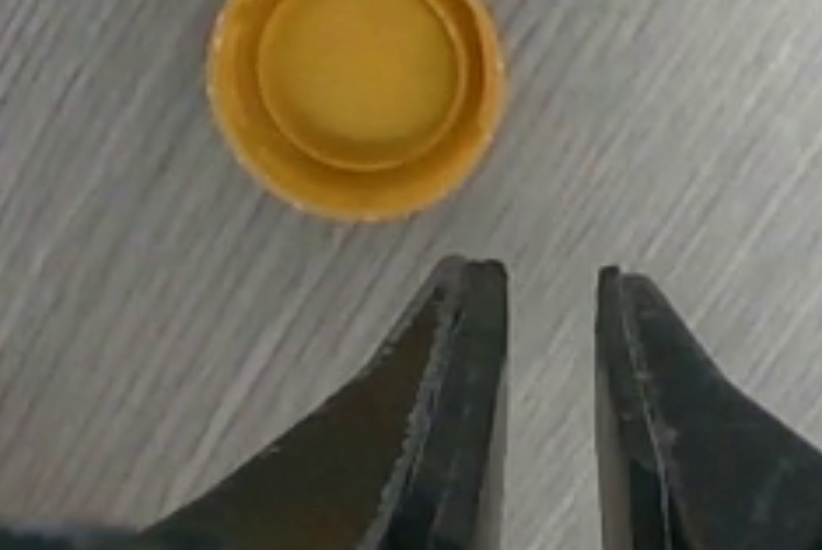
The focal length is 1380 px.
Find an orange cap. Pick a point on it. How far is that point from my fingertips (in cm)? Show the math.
Where the fingertips would meet: at (545, 296), depth ~ 14.9 cm
Orange cap: at (351, 47), depth ~ 19.8 cm
Forward = object depth - fingertip depth = 19.8 - 14.9 = 4.9 cm
Right of the fingertips ~ -2.9 cm
Down from the fingertips ~ -3.0 cm
Total distance = sqrt(forward**2 + right**2 + down**2) = sqrt(4.9**2 + (-2.9)**2 + (-3.0)**2) = 6.4 cm
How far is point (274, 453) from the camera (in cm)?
9.3
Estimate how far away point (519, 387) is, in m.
0.213
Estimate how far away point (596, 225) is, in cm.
20.7
